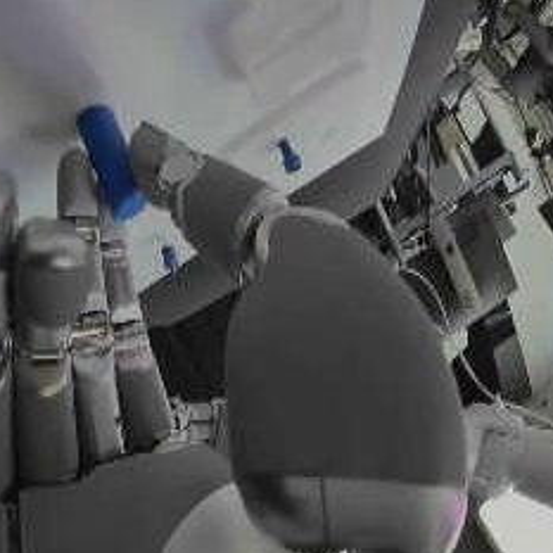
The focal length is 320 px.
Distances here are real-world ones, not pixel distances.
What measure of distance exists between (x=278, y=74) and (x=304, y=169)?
0.497 feet

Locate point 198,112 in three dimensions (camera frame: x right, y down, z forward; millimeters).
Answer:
(-40, -72, 161)

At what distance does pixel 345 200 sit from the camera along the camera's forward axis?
546mm

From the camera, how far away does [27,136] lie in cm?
9.8

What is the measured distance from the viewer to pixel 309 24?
14.7 centimetres

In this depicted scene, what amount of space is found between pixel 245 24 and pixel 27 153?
110mm

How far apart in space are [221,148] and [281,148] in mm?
47

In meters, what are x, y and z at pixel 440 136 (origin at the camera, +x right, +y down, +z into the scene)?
(0.733, -0.462, 1.284)

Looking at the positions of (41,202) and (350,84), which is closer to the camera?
(41,202)

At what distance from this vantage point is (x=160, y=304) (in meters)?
0.557

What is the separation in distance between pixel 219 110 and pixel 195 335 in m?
1.826

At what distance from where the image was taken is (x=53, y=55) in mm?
81

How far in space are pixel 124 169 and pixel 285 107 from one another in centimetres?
12.8

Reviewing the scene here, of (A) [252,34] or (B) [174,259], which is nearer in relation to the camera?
(A) [252,34]

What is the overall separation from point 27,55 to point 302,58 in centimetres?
13.9

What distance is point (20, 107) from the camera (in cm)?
8.6

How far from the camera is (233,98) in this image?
0.169 m

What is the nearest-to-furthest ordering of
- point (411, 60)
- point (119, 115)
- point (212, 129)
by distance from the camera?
point (119, 115) < point (212, 129) < point (411, 60)

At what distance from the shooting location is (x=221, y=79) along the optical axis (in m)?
0.150

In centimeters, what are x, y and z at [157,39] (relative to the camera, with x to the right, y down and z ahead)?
(-4.3, -7.7, 10.7)

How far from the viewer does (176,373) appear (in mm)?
1559

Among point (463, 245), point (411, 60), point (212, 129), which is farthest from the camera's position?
point (463, 245)

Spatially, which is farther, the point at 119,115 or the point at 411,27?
the point at 411,27
